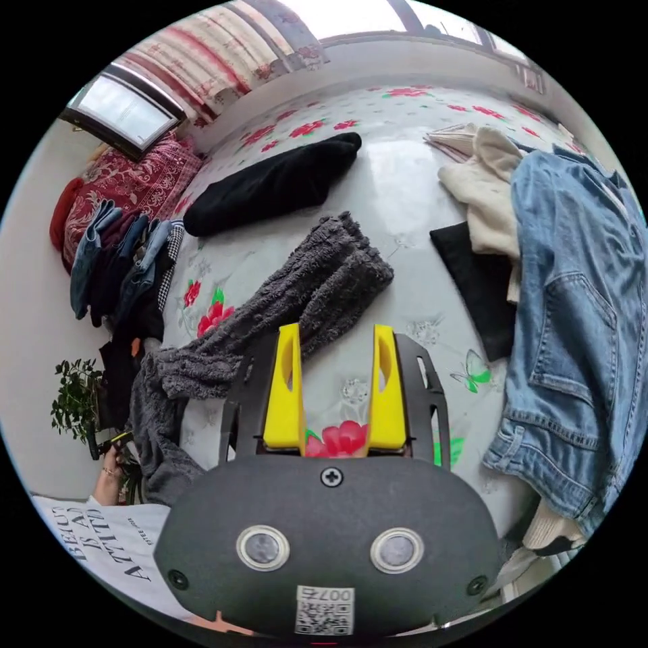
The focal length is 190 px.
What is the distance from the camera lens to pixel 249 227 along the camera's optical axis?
392 millimetres

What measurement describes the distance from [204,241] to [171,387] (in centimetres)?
44.0

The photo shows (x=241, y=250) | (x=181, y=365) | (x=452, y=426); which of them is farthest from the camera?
(x=241, y=250)

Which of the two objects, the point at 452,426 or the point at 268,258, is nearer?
the point at 452,426

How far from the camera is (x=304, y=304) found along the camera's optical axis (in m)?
0.25

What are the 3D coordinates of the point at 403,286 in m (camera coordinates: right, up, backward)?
(0.103, 0.058, -0.236)

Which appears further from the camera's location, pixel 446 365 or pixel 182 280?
pixel 182 280

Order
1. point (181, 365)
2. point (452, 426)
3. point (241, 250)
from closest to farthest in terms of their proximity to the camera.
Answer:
point (452, 426), point (181, 365), point (241, 250)

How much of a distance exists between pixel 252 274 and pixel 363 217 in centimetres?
22.9

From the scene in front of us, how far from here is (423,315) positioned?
21.9 centimetres

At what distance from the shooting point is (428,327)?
0.21 m

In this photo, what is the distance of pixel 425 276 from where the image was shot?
227 mm

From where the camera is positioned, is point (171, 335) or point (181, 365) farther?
point (171, 335)

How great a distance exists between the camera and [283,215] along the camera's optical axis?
1.164ft

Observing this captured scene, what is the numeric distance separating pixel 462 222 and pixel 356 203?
0.18 metres

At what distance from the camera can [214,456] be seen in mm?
292

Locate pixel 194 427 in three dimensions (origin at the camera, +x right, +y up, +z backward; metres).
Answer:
(-0.291, -0.214, -0.328)

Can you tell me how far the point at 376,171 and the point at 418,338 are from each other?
13.38 inches

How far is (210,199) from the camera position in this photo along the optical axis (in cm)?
39.7

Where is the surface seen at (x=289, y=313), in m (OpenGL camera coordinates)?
(-0.048, 0.022, -0.246)

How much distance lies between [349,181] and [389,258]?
0.21 metres

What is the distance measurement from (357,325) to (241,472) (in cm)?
22.0

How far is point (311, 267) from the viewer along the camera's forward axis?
0.787 ft
